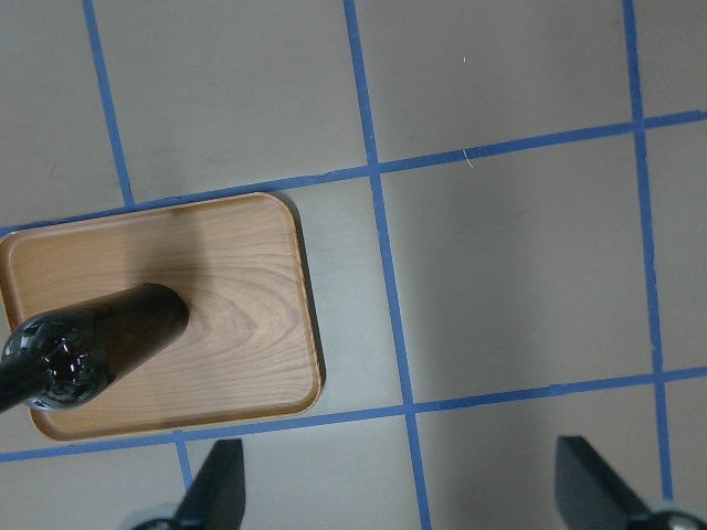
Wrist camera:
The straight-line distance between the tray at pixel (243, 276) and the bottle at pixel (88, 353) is 17.4 cm.
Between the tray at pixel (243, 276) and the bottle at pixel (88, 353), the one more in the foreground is the bottle.
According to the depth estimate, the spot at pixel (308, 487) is 53.3 cm from the camera.
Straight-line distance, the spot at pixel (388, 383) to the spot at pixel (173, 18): 40.5 cm.
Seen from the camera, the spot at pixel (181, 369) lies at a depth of 52.4 cm.
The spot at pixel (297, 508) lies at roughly 53.7 cm from the camera.
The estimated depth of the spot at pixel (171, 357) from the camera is 52.3 cm.
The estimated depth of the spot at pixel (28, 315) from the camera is 52.5 cm.
